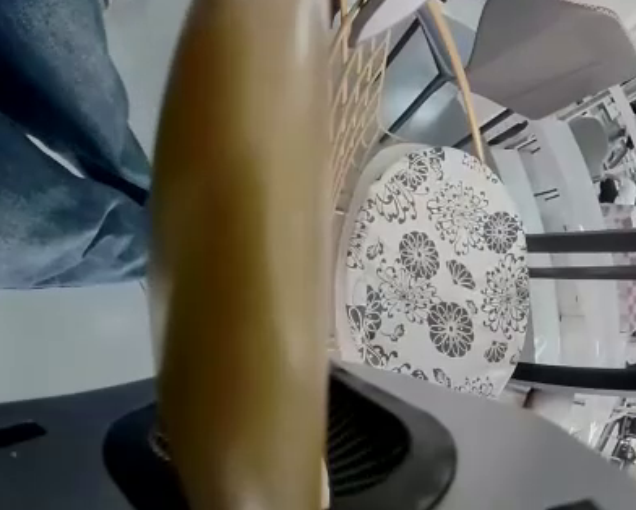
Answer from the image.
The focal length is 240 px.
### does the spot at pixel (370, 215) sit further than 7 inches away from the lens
Yes

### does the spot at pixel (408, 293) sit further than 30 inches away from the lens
No

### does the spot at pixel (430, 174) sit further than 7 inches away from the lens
Yes

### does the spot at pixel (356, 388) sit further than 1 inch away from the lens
Yes

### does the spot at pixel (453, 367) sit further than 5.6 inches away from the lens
Yes

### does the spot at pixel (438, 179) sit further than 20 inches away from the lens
No

